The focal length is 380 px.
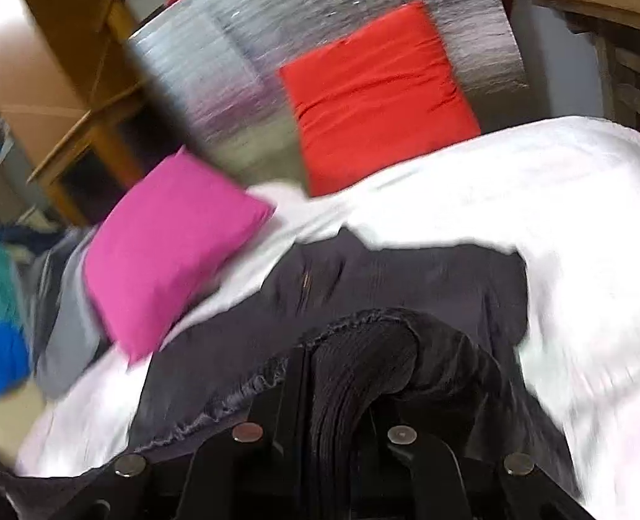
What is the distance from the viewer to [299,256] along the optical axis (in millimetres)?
574

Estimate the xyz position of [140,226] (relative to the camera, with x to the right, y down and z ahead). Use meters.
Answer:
(-0.335, -0.062, 0.656)

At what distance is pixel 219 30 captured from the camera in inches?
33.69

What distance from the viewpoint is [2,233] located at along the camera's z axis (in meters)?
0.899

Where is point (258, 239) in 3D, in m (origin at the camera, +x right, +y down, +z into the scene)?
(-0.113, -0.037, 0.697)

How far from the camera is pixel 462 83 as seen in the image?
0.848m

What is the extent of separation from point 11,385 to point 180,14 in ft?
3.355

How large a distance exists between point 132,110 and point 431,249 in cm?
101.6

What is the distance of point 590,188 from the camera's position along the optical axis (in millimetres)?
403

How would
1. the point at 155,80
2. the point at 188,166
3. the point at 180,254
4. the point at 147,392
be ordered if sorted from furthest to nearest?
the point at 155,80, the point at 188,166, the point at 180,254, the point at 147,392

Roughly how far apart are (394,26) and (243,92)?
450 mm

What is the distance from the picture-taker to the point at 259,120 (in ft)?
3.369

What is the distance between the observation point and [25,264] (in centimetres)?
80.0

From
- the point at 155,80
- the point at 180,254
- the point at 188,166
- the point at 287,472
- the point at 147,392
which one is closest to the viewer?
the point at 287,472

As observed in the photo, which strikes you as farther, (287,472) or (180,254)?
(180,254)

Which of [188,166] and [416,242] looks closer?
[416,242]

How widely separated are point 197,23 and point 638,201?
1041 millimetres

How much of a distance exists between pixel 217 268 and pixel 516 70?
0.845m

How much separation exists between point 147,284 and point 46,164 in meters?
0.743

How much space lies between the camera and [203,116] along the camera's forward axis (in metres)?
1.036

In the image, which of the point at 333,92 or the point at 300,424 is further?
the point at 333,92

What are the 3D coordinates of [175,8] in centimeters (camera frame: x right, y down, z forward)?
(-38.9, -67.7, 81.3)

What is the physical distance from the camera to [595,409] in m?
0.227
